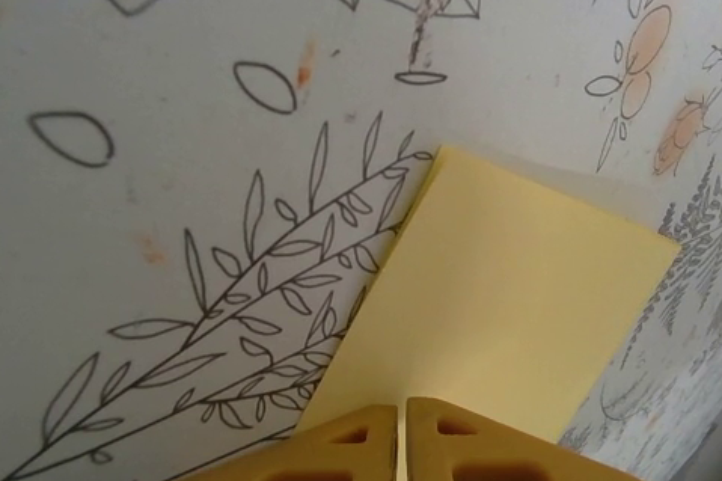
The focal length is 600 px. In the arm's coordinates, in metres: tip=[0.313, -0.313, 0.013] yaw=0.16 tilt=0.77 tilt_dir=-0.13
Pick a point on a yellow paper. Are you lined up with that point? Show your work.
Yellow paper: pixel (511, 287)
Going straight down, the gripper lands at: (390, 418)
Error right in the picture ≈ 0.023 m
Error up in the picture ≈ 0.016 m
Picture right, in the arm's axes = (cos(yaw), sin(yaw)) = (cos(0.16), sin(0.16)) = (0.987, 0.159)
Picture up, in the arm's axes = (-sin(yaw), cos(yaw)) = (-0.159, 0.987)
Move = error right * picture right + error up * picture up = 0.023 * (0.987, 0.159) + 0.016 * (-0.159, 0.987) = (0.020, 0.019) m
New position = tip + move = (0.313, -0.313) + (0.020, 0.019) = (0.333, -0.294) m
Length of the move = sqrt(0.020^2 + 0.019^2) = 0.028 m
Lined up (within 0.02 m)? 0.028 >= 0.02, so no
